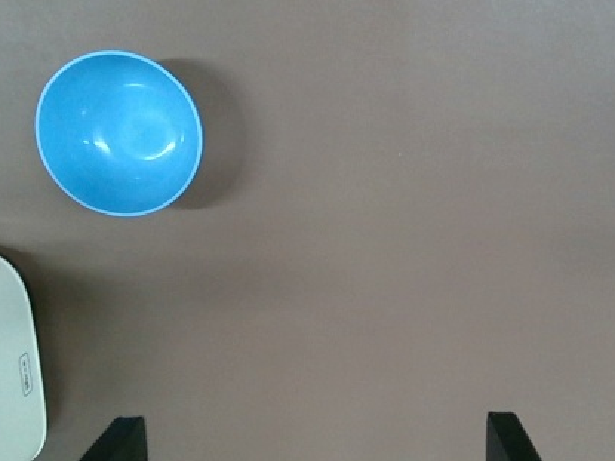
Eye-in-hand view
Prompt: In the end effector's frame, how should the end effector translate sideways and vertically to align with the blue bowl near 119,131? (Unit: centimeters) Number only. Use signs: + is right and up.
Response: -20.0, 10.0

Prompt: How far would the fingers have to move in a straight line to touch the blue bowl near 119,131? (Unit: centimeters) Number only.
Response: 41.8

